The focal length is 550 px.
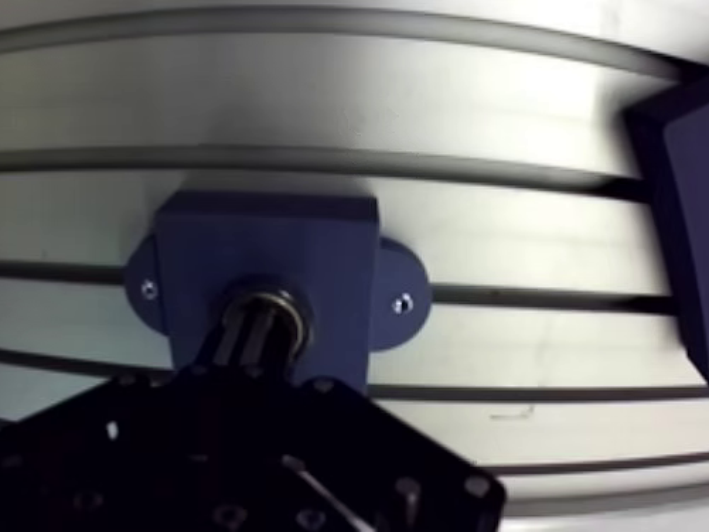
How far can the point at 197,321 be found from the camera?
18.9 centimetres

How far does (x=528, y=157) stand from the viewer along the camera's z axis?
0.611 ft

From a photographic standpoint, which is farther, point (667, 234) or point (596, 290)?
point (596, 290)

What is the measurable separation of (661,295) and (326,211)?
6.23 inches

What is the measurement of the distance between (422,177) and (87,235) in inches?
5.30

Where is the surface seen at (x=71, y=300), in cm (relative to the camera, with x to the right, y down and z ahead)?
(-12.4, 1.5, 21.5)

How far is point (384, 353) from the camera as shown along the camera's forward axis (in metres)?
0.223

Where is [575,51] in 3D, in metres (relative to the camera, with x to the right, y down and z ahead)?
(0.081, -0.079, 0.176)

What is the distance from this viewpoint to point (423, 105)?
179 mm

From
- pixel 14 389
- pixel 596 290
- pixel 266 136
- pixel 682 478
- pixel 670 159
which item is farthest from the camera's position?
pixel 682 478

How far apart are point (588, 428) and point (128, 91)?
25.2 cm

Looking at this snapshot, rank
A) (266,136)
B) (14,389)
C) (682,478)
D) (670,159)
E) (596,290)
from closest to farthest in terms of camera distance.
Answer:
(670,159)
(266,136)
(596,290)
(14,389)
(682,478)

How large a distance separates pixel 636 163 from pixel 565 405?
0.117m

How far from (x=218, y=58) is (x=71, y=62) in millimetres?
58

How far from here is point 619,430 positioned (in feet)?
0.799

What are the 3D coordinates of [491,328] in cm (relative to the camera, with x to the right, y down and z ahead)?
(5.7, 2.6, 21.8)

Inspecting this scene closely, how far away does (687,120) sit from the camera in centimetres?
14.7

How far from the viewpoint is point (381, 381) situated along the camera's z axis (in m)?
0.228

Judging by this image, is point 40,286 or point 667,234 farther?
point 40,286

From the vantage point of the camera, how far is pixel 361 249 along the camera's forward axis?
0.578 ft

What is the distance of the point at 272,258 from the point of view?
17.8 centimetres

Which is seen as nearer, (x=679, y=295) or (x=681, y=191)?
(x=681, y=191)

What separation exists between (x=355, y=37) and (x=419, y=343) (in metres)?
0.122
